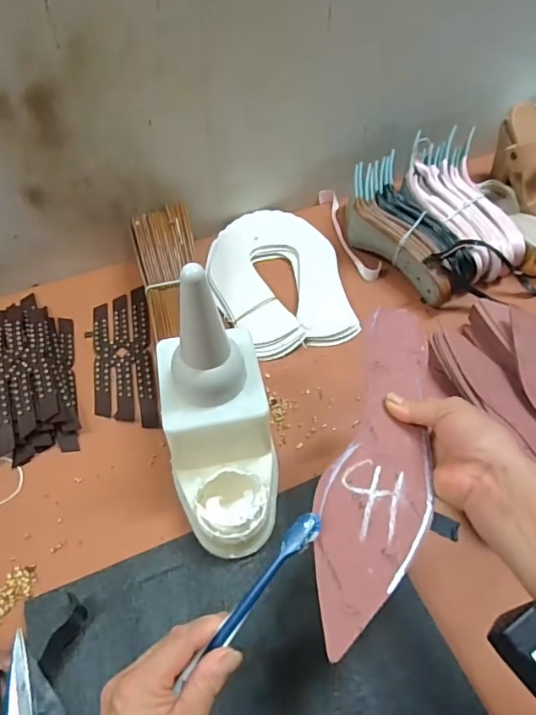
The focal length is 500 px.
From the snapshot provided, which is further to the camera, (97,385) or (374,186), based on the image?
(374,186)

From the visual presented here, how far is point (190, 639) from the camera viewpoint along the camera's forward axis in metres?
0.323

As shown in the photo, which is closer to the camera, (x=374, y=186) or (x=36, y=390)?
(x=36, y=390)

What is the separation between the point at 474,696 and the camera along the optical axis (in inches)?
16.08

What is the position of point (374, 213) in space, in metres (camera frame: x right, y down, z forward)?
(0.144, -0.195, 0.676)

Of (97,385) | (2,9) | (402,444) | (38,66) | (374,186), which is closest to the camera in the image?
(402,444)

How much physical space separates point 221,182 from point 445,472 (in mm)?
502

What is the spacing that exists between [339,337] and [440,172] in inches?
11.74

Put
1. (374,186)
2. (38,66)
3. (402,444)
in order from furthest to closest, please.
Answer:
(374,186), (38,66), (402,444)

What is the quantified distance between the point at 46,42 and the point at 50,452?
0.422 m

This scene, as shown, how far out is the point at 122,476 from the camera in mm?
543

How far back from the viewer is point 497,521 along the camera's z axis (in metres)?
0.327

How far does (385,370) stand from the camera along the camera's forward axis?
1.378 ft

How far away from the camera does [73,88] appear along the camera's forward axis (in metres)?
0.541

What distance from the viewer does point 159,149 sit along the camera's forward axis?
2.075 ft

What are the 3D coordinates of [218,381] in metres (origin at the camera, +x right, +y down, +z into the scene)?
(-0.044, 0.021, 0.441)

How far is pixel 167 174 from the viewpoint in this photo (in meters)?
0.660

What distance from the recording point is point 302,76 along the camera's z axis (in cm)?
63.1

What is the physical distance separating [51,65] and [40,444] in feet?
1.312

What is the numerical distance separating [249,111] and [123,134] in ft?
0.521

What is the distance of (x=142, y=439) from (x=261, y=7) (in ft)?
1.666

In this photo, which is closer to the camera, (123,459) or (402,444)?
(402,444)

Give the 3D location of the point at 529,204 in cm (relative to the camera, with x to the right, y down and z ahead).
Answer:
(38.8, -22.7, 74.2)
